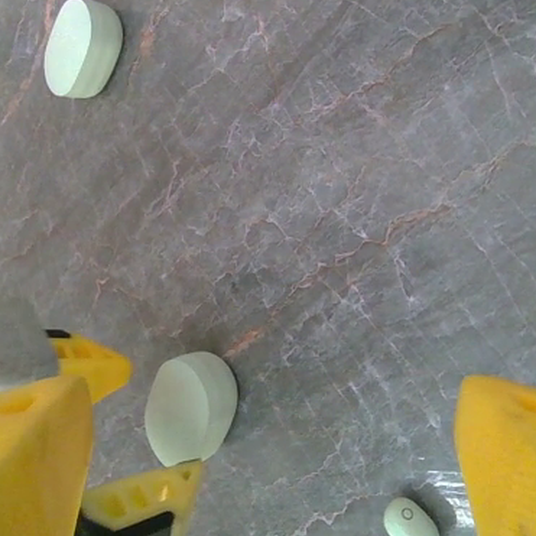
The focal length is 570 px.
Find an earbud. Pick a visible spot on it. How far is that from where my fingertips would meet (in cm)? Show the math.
Where the fingertips would meet: at (273, 402), depth: about 9.3 cm
Earbud: at (411, 519), depth: about 20.9 cm
Forward = object depth - fingertip depth = 20.9 - 9.3 = 11.6 cm
Right of the fingertips: about 5.2 cm
Down from the fingertips: about 8.8 cm
Distance = sqrt(forward^2 + right^2 + down^2) = sqrt(11.6^2 + 5.2^2 + 8.8^2) = 15.5 cm
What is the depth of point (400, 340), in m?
0.218
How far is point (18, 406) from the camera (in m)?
0.080
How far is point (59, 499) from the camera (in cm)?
8.1
